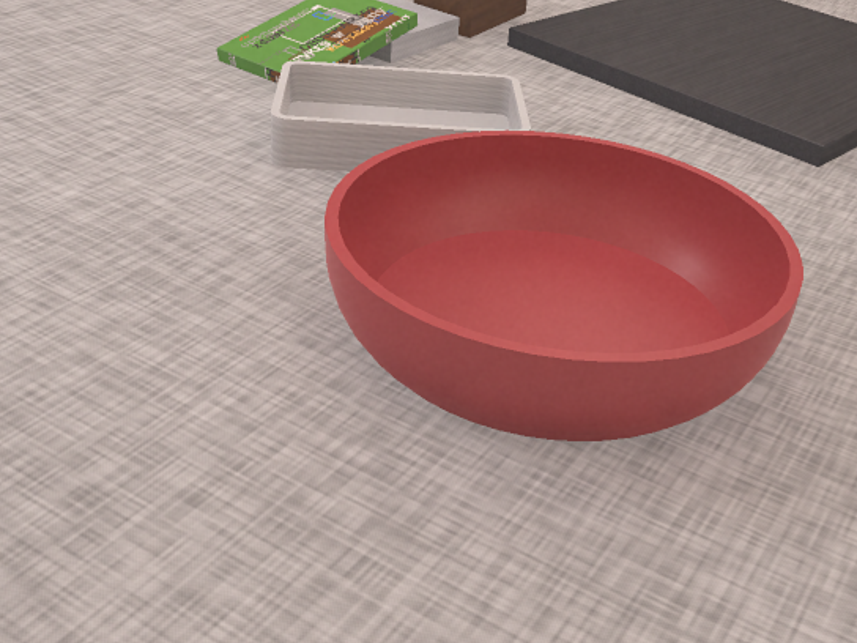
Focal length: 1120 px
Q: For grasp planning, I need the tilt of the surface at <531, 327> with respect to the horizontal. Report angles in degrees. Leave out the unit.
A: 0
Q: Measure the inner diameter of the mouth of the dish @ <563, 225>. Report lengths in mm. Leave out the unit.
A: 138
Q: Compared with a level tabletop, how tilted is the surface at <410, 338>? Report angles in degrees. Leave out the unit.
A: 87
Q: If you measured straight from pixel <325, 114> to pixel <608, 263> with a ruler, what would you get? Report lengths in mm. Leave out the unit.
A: 161
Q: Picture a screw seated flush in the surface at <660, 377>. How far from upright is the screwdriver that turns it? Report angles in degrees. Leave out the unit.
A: 88
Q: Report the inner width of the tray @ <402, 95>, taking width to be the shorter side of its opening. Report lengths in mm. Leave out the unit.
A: 59
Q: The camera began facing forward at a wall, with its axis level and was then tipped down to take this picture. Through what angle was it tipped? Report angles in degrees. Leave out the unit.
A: 33
